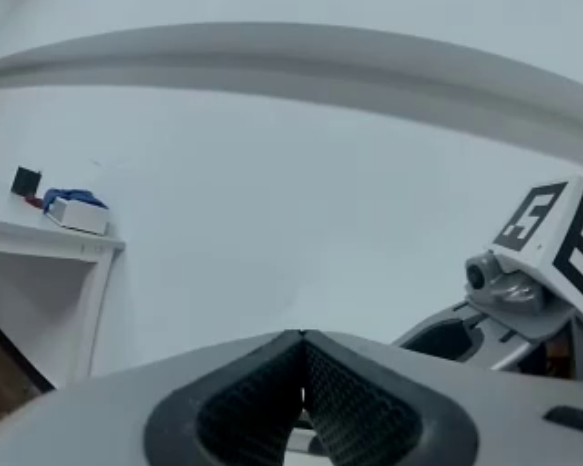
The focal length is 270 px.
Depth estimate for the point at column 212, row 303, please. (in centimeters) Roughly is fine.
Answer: 76
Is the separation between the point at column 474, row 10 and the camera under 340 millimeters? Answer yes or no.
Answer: No
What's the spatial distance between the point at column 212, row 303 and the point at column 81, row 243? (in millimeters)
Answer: 418
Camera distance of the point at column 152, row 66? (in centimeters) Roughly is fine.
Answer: 93
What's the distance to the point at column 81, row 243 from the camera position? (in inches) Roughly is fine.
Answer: 27
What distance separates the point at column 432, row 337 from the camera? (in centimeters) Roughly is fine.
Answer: 20
